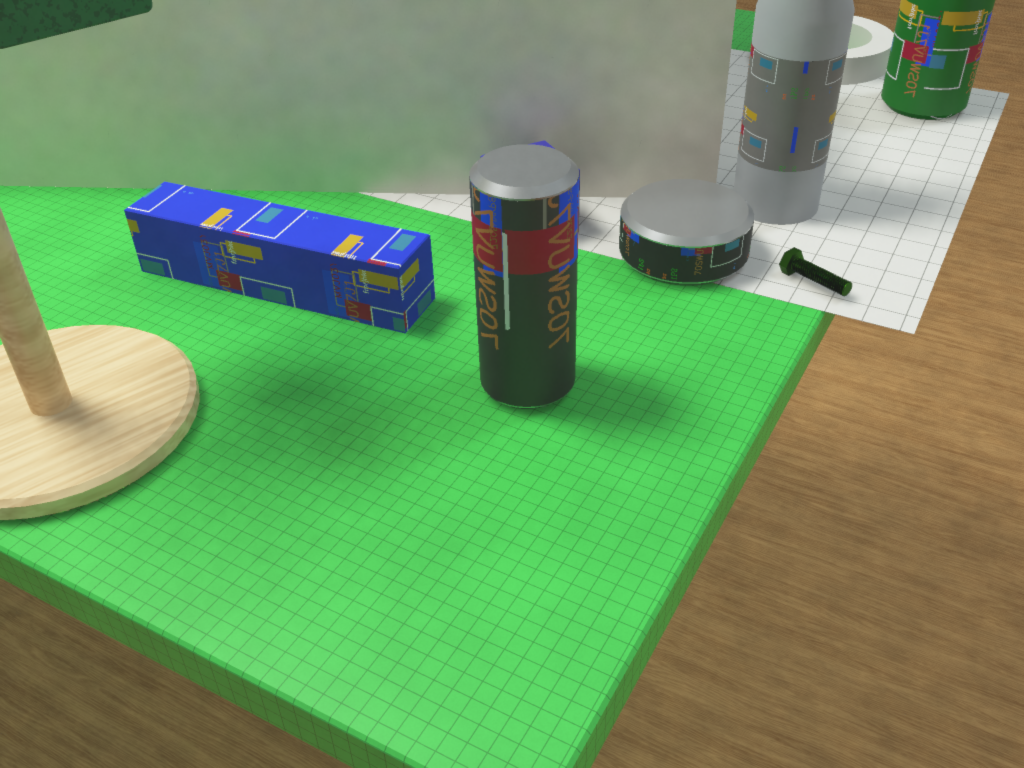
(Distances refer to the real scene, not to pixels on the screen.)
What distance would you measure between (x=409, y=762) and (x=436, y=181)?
0.456 metres

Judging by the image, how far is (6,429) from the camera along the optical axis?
1.742 ft

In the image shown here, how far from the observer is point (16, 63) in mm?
713

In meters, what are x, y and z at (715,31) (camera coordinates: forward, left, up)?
(0.658, -0.131, 0.227)

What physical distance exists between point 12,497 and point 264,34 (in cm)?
35.6

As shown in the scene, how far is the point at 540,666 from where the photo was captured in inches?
16.75

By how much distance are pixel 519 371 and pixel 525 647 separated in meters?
0.156

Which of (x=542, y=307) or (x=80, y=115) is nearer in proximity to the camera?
(x=542, y=307)

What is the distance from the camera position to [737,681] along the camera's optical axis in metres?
1.496

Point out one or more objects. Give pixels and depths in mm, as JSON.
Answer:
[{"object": "can", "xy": [685, 231], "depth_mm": 630}]

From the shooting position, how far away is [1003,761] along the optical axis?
1387mm

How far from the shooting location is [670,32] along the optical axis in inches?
26.03

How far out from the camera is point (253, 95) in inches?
28.06

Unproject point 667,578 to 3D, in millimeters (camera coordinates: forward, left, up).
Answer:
(461, -70, -88)

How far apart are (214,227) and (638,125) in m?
0.292

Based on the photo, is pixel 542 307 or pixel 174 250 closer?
pixel 542 307

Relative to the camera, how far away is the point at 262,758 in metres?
1.416

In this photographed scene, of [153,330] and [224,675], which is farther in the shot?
[153,330]
